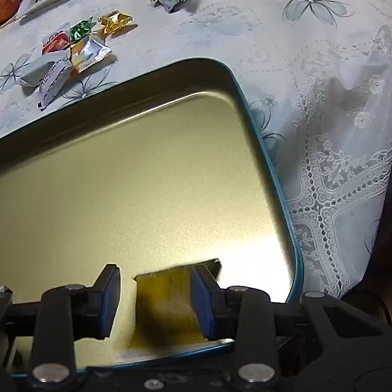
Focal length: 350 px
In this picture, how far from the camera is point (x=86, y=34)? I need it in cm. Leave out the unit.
37.4
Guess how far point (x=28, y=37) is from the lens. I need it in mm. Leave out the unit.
460
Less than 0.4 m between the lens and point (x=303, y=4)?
Yep
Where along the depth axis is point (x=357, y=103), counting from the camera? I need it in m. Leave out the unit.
0.244
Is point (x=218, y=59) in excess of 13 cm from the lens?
Yep
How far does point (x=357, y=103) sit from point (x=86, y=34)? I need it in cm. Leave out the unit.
31.2
